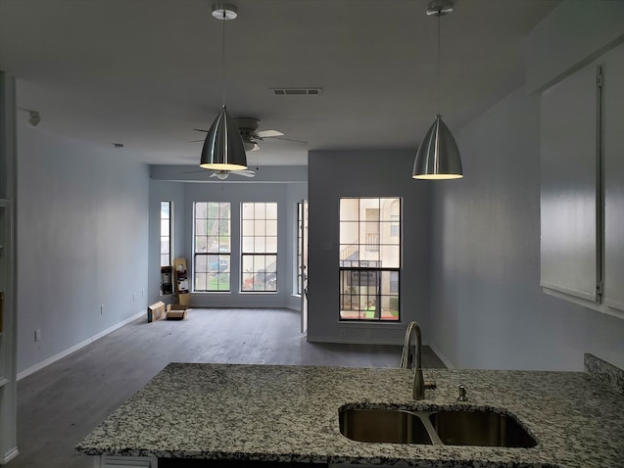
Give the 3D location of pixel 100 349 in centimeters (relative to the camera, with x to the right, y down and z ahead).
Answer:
(-285, 155, 625)

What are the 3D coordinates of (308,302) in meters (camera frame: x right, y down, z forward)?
(-0.06, 0.99, 6.76)

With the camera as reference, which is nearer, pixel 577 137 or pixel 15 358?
pixel 577 137

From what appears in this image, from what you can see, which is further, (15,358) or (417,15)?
(15,358)

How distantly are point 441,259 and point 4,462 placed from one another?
4819 millimetres

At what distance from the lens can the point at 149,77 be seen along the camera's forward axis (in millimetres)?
3400

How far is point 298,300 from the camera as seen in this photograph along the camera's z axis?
30.3 ft

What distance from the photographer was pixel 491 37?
2632mm

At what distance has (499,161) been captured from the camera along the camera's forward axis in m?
3.90

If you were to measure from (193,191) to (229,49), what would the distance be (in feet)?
23.3

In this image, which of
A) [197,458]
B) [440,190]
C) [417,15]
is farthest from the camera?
[440,190]

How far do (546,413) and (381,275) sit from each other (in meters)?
5.02

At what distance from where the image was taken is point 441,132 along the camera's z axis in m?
2.14

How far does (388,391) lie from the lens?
203cm

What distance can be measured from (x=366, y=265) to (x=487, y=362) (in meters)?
2.92

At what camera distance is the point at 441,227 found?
5.92m

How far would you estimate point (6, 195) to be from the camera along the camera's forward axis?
3256 millimetres

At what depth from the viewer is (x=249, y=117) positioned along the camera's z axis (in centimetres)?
462

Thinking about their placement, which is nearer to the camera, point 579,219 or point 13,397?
point 579,219

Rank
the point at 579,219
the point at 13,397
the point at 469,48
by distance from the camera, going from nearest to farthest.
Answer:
the point at 579,219, the point at 469,48, the point at 13,397

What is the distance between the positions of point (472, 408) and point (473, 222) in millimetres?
2950

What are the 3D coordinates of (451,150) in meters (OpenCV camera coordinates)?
(0.64, -0.38, 2.13)

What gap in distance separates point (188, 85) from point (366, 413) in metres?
2.79
